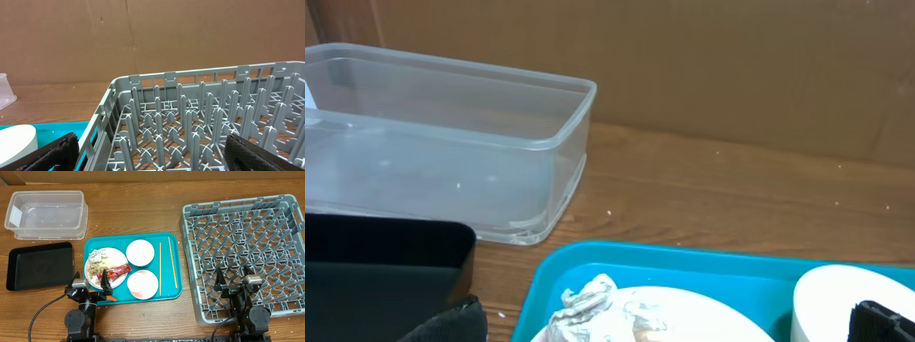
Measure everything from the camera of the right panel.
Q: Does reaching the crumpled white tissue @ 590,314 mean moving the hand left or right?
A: Left, that's it.
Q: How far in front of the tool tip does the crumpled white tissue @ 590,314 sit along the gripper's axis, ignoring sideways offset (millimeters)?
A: Roughly 111 millimeters ahead of the tips.
